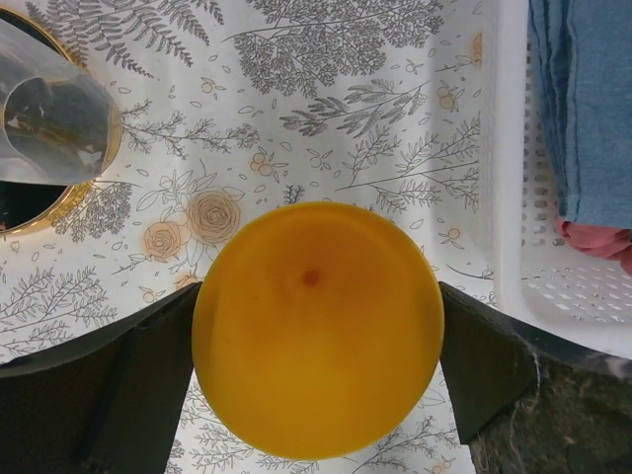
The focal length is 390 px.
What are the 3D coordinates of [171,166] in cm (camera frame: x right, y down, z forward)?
(-10.7, -5.4, 27.9)

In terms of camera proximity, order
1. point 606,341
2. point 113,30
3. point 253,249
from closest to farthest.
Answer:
point 253,249
point 606,341
point 113,30

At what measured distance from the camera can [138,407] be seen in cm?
9.5

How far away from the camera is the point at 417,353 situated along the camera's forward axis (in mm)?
123

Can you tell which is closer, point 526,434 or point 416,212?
point 526,434

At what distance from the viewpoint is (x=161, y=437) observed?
4.26 inches

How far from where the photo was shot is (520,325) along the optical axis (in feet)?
0.321

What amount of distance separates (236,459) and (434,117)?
300mm

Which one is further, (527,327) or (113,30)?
(113,30)

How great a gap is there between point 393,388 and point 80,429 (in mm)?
88

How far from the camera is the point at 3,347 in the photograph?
282 mm

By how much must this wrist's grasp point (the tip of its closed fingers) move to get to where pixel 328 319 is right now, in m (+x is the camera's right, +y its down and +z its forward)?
(0.003, 0.006, -0.027)

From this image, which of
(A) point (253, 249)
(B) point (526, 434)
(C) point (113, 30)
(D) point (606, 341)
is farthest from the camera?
(C) point (113, 30)

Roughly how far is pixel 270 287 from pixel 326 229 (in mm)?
25

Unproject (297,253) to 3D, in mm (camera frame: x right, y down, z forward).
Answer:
(-7, 4, 120)

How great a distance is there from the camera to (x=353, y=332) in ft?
0.403

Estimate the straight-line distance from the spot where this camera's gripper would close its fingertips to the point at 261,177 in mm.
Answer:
154

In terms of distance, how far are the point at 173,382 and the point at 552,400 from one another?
100 millimetres

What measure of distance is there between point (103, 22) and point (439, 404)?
377mm

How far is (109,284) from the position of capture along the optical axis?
282 mm

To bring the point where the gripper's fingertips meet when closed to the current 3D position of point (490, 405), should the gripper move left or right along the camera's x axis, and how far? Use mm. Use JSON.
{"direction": "right", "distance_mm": 44}

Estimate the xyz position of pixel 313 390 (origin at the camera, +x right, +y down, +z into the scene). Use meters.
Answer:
(-0.002, 0.048, 0.125)

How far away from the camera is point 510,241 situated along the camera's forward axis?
0.183 m

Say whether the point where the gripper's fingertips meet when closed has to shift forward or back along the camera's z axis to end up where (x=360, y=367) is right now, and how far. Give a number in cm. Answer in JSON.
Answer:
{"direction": "back", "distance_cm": 2.5}

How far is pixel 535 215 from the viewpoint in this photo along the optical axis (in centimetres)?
28.6

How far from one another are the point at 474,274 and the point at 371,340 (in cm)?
19.9

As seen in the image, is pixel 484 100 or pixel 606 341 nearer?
pixel 606 341
